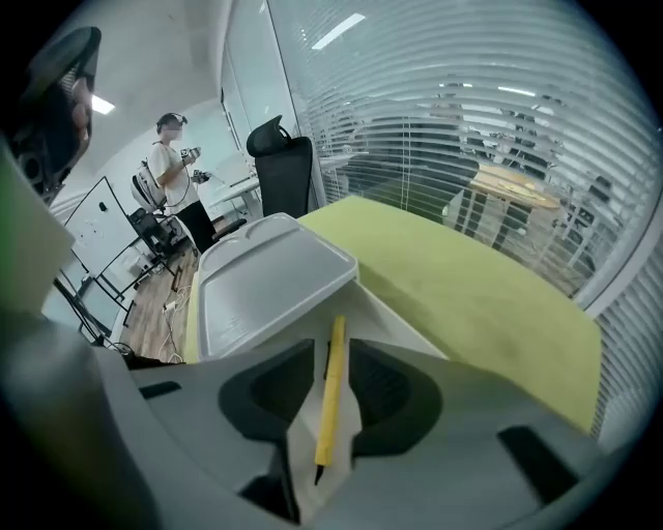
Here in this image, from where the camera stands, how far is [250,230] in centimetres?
29.5

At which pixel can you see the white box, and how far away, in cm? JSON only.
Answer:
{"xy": [392, 316], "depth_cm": 14.3}

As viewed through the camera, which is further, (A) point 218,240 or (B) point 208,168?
(B) point 208,168

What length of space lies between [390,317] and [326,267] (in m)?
0.088

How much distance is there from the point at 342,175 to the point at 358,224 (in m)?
0.323

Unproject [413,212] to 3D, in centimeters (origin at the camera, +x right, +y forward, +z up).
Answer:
(24.3, 42.2, 14.7)

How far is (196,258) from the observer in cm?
211.0

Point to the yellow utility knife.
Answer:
[332,388]

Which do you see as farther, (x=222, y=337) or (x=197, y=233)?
(x=197, y=233)

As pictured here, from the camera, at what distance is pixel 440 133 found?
0.241 meters

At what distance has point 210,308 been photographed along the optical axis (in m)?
0.166

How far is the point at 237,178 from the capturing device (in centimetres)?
123.5

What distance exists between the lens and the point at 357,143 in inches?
17.47

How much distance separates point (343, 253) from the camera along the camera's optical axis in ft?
0.629

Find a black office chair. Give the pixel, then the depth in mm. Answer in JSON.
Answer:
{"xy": [281, 154], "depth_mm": 681}

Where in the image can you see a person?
[170,154]

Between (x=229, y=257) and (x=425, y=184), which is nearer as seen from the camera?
(x=229, y=257)

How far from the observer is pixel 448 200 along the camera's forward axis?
0.319 meters

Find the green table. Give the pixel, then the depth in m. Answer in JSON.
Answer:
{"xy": [467, 280], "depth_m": 0.214}

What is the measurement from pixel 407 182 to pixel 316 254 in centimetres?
36.6

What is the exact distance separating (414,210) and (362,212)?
6.20 inches

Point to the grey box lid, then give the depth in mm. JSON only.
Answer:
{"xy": [264, 285], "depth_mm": 180}

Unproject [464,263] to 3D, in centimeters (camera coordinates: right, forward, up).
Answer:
(24.6, 23.9, -0.2)
